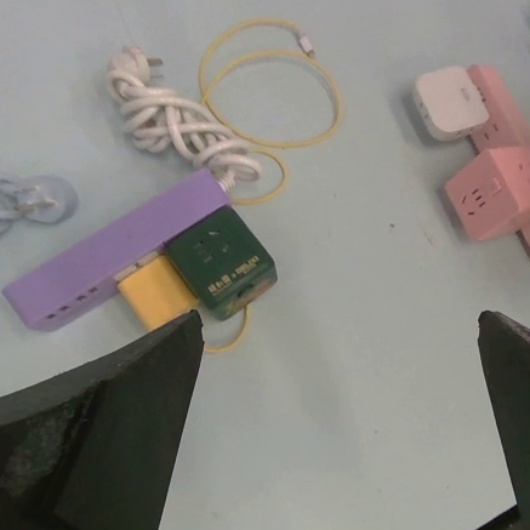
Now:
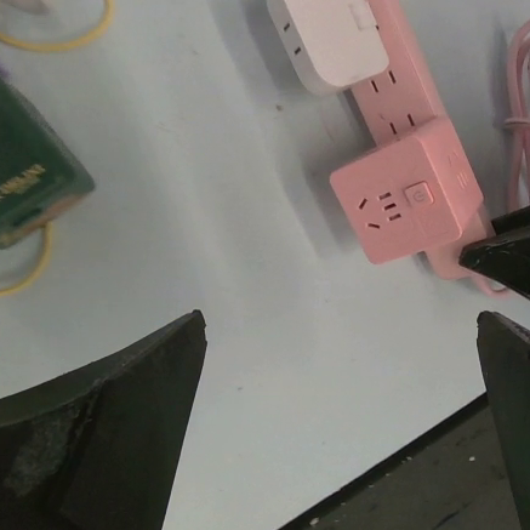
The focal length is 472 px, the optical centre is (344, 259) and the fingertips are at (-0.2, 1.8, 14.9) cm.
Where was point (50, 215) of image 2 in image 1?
[253, 295]
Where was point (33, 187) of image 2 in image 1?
[252, 269]
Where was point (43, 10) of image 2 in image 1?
[256, 178]
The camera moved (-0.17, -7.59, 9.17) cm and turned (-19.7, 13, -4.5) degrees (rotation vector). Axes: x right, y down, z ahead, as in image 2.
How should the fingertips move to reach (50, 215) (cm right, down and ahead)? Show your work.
Match in image 1: (253, 295)
Lens distortion: small
With the camera's turn undone = (253, 295) rotated by (19.7, -13, 4.5) degrees = (132, 112)
Parallax in y = 112 - 215 = -103 px
Pixels from centre = 112 - 259 = -147 px
Depth = (focal length * move down - pixels from centre * move ahead) / parallax = (472 * (-7.59) - (-147) * 9.17) / (-103) = (-3582.48 - (-1347.99)) / (-103) = -2234.49 / (-103) = 21.7 cm
Right of the camera ~ -13.7 cm
Down from the camera ~ -2.0 cm
From the fingertips = (right, down, depth) - fingertips = (-13.7, -2.0, 21.7) - (-0.2, 1.8, 14.9) = (-13.5, -3.8, 6.8) cm
If I closed now, would that point be between the fingertips? no
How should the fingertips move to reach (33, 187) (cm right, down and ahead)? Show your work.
Match in image 1: (252, 269)
Lens distortion: small
With the camera's turn undone = (252, 269) rotated by (19.7, -13, 4.5) degrees = (130, 81)
Parallax in y = 81 - 187 = -106 px
Pixels from centre = 81 - 259 = -178 px
Depth = (focal length * move down - pixels from centre * move ahead) / parallax = (472 * (-7.59) - (-178) * 9.17) / (-106) = (-3582.48 - (-1632.26)) / (-106) = -1950.22 / (-106) = 18.4 cm
Right of the camera ~ -12.3 cm
Down from the camera ~ -2.8 cm
From the fingertips = (right, down, depth) - fingertips = (-12.3, -2.8, 18.4) - (-0.2, 1.8, 14.9) = (-12.1, -4.6, 3.5) cm
If I closed now, would that point be between the fingertips? no
